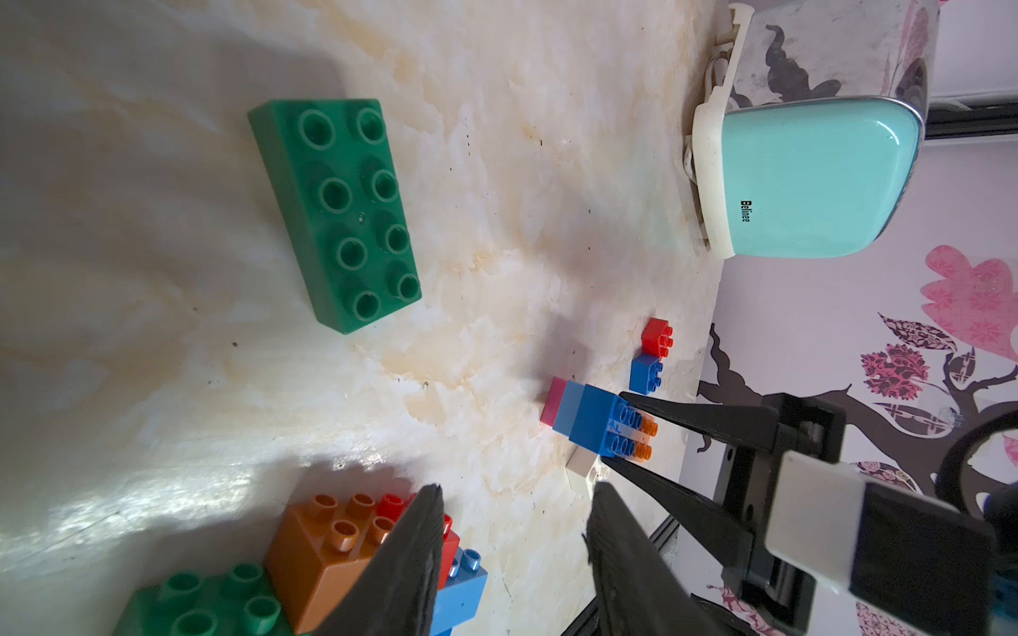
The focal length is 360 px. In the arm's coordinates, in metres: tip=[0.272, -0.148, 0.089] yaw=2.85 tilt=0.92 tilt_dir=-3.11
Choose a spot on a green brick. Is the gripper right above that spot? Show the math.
Green brick: pixel (323, 142)
Going straight down, the gripper lands at: (364, 415)
Gap right in the image ≈ -0.016 m
Gap up in the image ≈ 0.090 m
Image right, in the arm's axes = (cos(yaw), sin(yaw)) = (cos(2.85), sin(2.85)) = (-0.958, 0.287)
Image up, in the arm's axes = (-sin(yaw), cos(yaw)) = (-0.287, -0.958)
Move = gap right × image right + gap up × image up = -0.016 × (-0.958, 0.287) + 0.090 × (-0.287, -0.958) = (-0.011, -0.091) m
Target = tip + move = (0.272, -0.148) + (-0.011, -0.091) = (0.261, -0.239) m
Length of the move = √((-0.011)² + (-0.091)²) = 0.092 m
Lined up (within 0.02 m)? 0.092 ≥ 0.02, so no
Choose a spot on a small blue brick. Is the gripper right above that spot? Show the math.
Small blue brick: pixel (644, 369)
Going straight down, the gripper lands at: (364, 415)
Gap right in the image ≈ 0.292 m
Gap up in the image ≈ -0.069 m, ignoring height (the point only appears above the landing spot because of the viewpoint)
Image right, in the arm's axes = (cos(yaw), sin(yaw)) = (cos(2.85), sin(2.85)) = (-0.958, 0.287)
Image up, in the arm's axes = (-sin(yaw), cos(yaw)) = (-0.287, -0.958)
Move = gap right × image right + gap up × image up = 0.292 × (-0.958, 0.287) + (-0.069) × (-0.287, -0.958) = (-0.260, 0.150) m
Target = tip + move = (0.272, -0.148) + (-0.260, 0.150) = (0.012, 0.002) m
Length of the move = √((-0.260)² + 0.150²) = 0.300 m
Lined up (within 0.02 m)? 0.300 ≥ 0.02, so no
